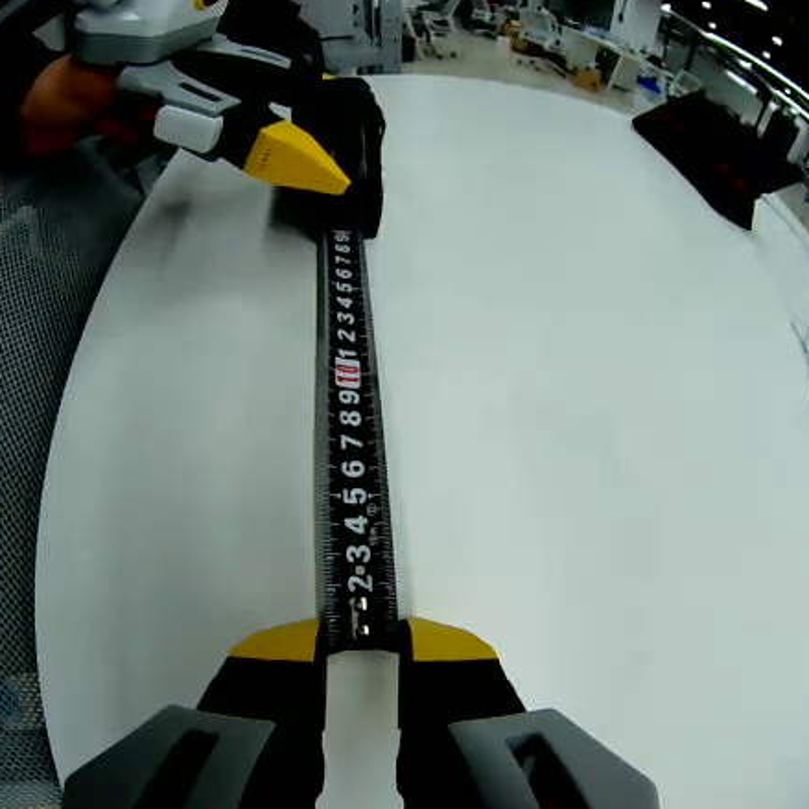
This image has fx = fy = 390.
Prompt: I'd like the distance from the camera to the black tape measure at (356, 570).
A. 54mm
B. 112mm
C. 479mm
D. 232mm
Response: B

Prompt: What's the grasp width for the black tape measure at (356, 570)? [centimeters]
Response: 2.1cm

